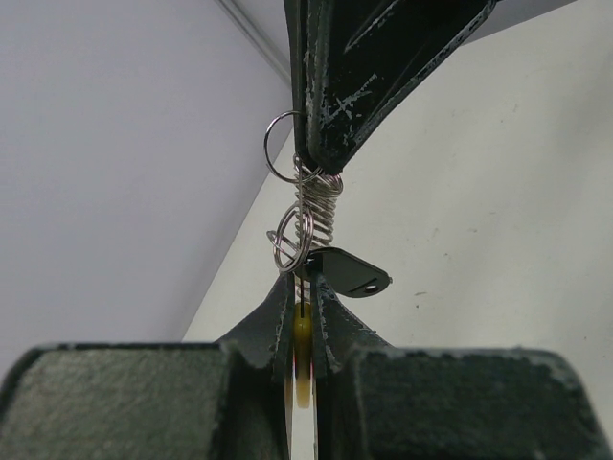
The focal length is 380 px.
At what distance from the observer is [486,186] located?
466 mm

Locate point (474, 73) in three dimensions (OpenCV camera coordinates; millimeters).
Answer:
(270, -258, 600)

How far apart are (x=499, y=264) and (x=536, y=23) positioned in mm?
422

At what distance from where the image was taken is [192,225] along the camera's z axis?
2.523 ft

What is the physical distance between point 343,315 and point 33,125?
688mm

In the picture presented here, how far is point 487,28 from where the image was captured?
650mm

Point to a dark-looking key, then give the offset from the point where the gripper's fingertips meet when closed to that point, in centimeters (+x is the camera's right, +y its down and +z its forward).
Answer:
[351,273], offset (1.8, -0.2, 0.6)

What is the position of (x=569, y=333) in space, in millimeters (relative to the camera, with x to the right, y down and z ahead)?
(229, 87, 324)

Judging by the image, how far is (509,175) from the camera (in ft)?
1.48

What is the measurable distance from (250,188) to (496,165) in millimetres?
544

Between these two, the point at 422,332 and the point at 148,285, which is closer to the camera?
the point at 422,332

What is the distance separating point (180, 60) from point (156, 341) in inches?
22.11

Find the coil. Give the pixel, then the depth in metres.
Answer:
(322, 206), 0.147 metres

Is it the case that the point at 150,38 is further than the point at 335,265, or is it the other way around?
the point at 150,38

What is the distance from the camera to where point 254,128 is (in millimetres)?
887

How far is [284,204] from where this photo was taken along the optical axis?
75.3cm

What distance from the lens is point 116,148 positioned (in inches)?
26.49

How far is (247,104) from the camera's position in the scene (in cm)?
87.7

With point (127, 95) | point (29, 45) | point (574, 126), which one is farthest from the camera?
point (127, 95)
